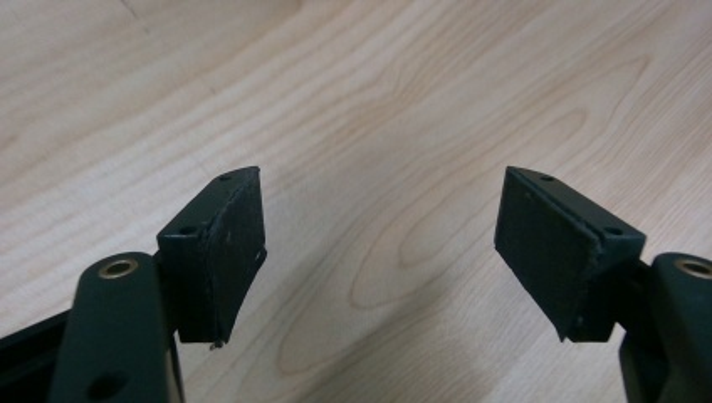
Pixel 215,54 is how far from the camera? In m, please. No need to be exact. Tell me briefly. Roughly 0.16 metres from the viewpoint.
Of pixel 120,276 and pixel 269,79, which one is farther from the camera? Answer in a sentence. Pixel 269,79 is deeper.
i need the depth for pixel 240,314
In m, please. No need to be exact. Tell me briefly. 0.12 metres from the camera.
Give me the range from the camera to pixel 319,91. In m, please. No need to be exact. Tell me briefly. 0.15 metres.
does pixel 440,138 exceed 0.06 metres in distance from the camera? Yep.
